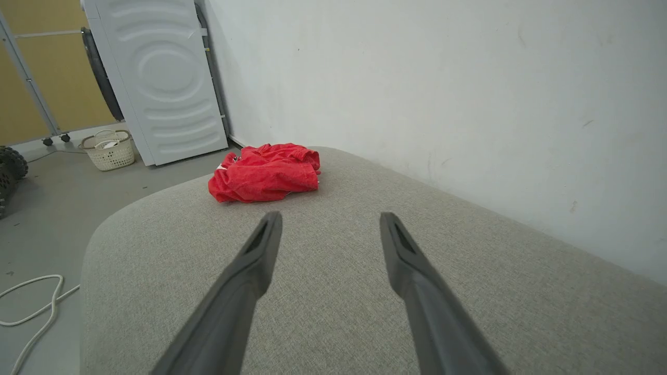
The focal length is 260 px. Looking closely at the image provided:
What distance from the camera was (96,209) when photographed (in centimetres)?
118.5

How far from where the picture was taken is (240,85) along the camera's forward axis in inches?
52.39

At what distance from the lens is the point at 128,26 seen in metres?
1.17

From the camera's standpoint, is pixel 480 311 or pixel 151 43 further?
pixel 151 43

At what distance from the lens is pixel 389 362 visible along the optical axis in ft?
0.60

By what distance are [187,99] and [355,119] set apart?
3.819 feet

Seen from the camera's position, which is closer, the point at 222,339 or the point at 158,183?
the point at 222,339

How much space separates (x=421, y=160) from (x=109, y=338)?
58.5 centimetres

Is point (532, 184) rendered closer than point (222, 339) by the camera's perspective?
No

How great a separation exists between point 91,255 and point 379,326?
0.40 metres

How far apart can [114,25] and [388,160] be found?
141.4 cm

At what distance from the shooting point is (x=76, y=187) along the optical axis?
1.42 m

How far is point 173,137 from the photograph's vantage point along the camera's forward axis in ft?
4.84

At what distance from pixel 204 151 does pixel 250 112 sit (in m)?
0.49

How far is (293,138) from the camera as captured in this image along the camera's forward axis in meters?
1.05

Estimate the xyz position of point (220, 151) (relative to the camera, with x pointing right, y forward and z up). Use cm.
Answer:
(-73.4, 171.8, 22.3)

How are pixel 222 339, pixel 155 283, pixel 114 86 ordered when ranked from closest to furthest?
pixel 222 339, pixel 155 283, pixel 114 86

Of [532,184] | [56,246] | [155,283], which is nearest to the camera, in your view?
[155,283]

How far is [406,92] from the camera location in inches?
22.12

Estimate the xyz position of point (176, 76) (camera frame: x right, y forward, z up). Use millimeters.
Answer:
(-823, 1364, 581)

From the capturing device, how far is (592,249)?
378mm

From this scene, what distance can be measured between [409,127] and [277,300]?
0.48 metres

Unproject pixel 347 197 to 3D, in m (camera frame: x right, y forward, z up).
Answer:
(0.025, 0.388, -0.019)
